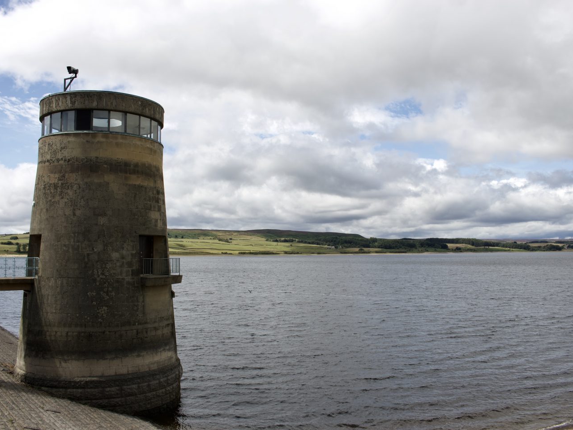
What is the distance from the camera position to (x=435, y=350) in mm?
33315

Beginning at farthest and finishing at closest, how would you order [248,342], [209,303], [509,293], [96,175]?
[509,293] > [209,303] > [248,342] > [96,175]

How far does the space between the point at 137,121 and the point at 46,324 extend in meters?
8.12

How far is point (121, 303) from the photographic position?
56.9ft

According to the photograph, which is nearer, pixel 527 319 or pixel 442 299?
pixel 527 319

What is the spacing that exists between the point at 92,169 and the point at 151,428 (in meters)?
9.17

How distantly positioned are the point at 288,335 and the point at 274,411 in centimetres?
1617

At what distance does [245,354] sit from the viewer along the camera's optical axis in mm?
31241

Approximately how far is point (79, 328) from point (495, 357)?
2580 cm

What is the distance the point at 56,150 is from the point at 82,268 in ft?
14.7

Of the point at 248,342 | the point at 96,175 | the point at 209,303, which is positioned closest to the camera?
the point at 96,175

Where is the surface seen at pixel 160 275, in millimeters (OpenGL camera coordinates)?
(-4817, -2318, -18530)

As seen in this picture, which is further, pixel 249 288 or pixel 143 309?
pixel 249 288

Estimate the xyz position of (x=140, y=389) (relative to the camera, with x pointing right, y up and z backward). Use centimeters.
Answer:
(-523, -623, -1732)

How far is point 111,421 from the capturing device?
621 inches

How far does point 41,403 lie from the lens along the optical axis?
1600 cm

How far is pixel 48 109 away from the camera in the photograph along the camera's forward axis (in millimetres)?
18242

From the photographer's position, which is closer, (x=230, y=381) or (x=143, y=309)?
(x=143, y=309)

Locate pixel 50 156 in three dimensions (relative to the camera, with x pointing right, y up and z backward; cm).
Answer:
(-875, 218, -1790)

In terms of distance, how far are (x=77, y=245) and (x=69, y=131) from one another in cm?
424

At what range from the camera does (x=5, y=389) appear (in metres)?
16.8

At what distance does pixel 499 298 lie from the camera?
63.7 meters

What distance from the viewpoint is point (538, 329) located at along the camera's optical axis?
4108 centimetres
